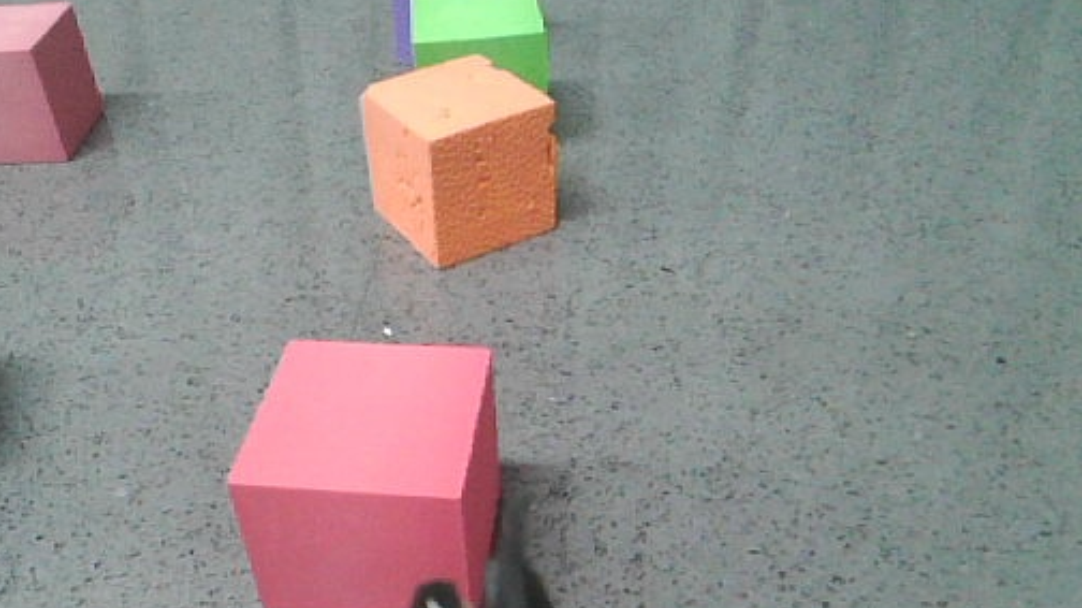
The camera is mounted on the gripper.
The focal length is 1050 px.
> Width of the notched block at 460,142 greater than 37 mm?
yes
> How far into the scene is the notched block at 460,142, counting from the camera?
415 mm
